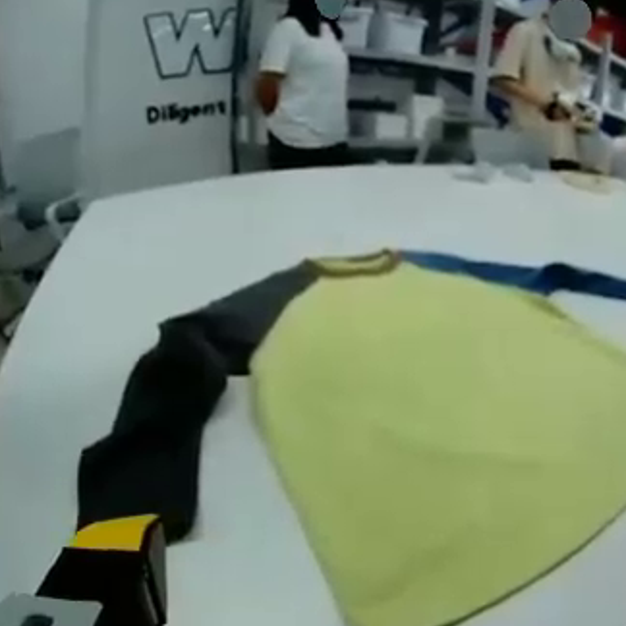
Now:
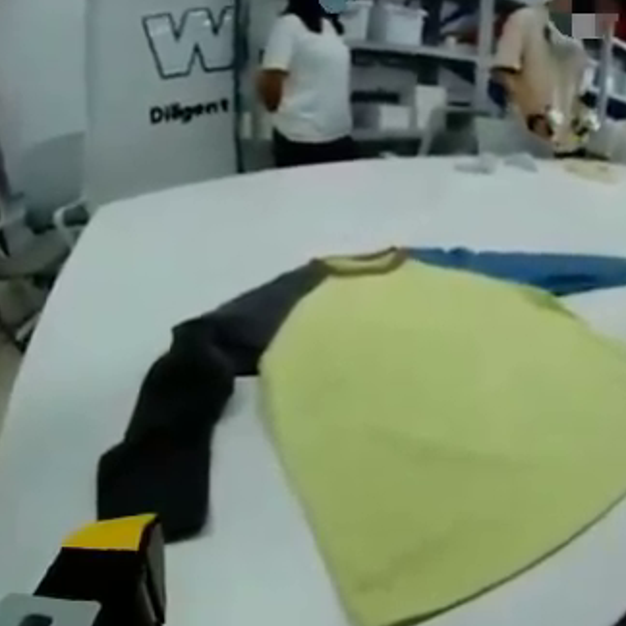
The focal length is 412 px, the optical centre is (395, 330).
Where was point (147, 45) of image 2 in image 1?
[148, 44]
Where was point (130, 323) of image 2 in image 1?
[119, 317]
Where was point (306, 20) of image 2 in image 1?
[305, 24]
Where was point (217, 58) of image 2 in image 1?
[216, 61]
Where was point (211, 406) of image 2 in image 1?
[202, 404]
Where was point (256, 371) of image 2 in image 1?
[247, 370]
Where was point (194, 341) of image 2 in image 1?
[183, 337]
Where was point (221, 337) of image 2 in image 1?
[211, 334]
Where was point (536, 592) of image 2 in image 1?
[543, 600]
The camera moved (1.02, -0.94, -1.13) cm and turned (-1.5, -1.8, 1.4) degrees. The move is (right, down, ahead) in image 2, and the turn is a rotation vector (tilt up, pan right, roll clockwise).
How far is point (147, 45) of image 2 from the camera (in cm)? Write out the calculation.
In image 1: (148, 44)
Lens distortion: too large to triangulate
Depth ≈ 170.5 cm
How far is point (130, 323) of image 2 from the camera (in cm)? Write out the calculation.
In image 1: (119, 317)
Lens distortion: too large to triangulate
Depth ≈ 41.1 cm
